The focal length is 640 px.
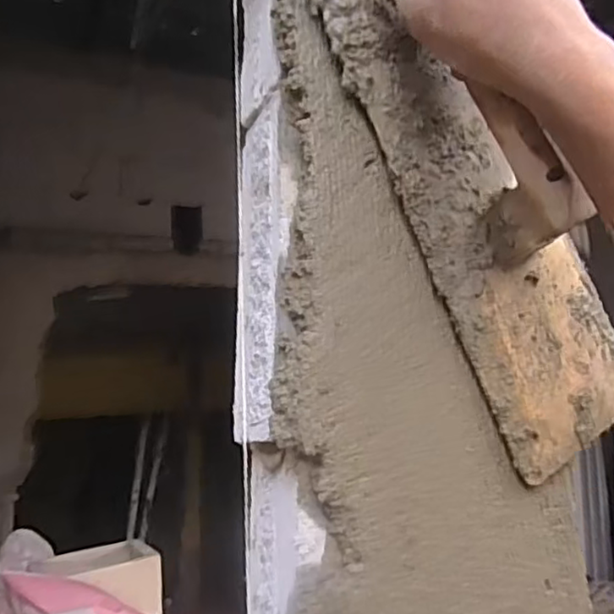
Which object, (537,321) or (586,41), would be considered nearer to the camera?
(586,41)

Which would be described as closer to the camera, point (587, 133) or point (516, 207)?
point (587, 133)

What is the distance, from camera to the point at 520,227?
0.337m

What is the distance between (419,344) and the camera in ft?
1.136

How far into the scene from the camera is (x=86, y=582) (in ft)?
4.021

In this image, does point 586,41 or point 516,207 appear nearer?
point 586,41

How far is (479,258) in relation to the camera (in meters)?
0.355

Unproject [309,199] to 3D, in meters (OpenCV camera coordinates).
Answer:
(0.002, -0.058, 0.340)

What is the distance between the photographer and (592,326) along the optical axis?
384 mm

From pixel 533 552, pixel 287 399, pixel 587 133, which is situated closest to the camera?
pixel 587 133

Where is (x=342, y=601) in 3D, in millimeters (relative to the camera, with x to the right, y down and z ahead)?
(19, 135, 312)

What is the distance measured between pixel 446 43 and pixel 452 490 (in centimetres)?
22.9

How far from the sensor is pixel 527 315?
364 millimetres

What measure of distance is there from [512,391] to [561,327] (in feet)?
0.182

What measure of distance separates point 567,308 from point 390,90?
171mm

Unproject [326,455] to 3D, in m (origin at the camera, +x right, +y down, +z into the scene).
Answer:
(0.011, 0.071, 0.321)

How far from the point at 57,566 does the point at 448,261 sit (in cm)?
125.7

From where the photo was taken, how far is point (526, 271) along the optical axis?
37.1 centimetres

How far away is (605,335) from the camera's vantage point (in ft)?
1.273

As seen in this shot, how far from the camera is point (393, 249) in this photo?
1.155 ft

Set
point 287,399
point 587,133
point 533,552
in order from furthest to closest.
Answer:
1. point 533,552
2. point 287,399
3. point 587,133

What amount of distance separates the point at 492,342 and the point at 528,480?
0.079 m

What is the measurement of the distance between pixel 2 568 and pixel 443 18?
131.6 cm
